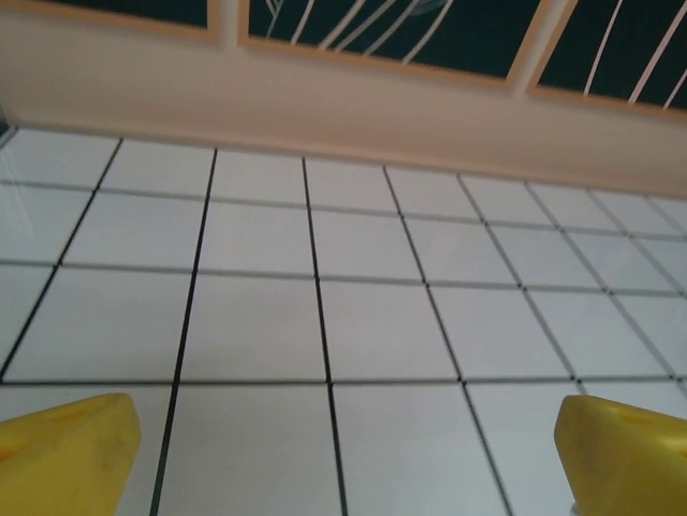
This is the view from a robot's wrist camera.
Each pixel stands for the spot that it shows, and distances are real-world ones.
> Tell me the distance between the point at column 391, row 419 and the point at column 102, row 127. Round it.
~0.46 m
> Which lies at the greater depth: the point at column 638, row 104 or the point at column 391, row 419?
the point at column 638, row 104
> Give the depth of the point at column 102, row 127 relative to the camera. Round it.
~0.50 m
> If I'm looking through this camera, how far away is the point at column 186, row 95? Round it.
~0.48 m
> I'd like to know which is nearer the camera: the point at column 583, row 87 or the point at column 48, row 219.
the point at column 48, row 219
> What's the camera's distance to the point at column 284, row 295? Round it.
~0.34 m
